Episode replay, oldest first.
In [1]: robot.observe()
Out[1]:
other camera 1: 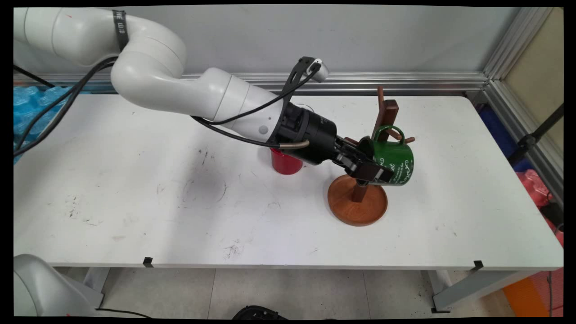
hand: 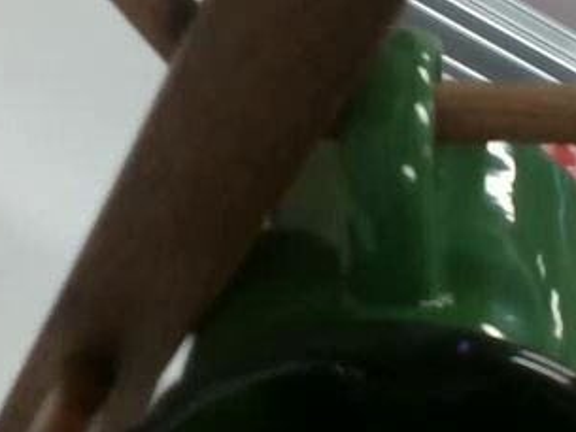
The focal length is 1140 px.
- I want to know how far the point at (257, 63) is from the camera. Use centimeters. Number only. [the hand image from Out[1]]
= 15.0
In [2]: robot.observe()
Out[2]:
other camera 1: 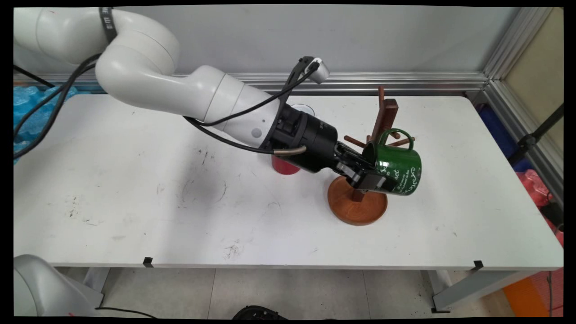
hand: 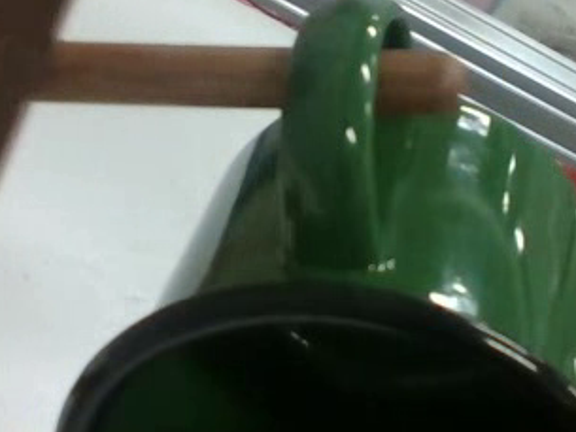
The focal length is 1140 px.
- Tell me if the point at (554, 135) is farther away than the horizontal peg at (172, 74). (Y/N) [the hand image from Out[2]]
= Y
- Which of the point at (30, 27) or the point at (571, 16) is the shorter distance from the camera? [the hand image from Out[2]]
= point at (30, 27)
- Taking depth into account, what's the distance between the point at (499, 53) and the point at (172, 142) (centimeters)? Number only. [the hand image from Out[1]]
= 82.7
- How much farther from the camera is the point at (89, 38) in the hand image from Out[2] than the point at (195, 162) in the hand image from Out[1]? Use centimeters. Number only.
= 49.9
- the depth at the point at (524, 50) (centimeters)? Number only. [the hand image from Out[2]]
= 101.3
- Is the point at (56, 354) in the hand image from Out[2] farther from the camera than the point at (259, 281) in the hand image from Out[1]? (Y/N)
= Y
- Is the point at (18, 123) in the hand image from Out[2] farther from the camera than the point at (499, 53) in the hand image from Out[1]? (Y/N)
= N
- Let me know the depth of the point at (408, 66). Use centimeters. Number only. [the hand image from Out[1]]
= 16.1
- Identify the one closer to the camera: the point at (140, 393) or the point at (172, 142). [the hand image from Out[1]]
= point at (172, 142)
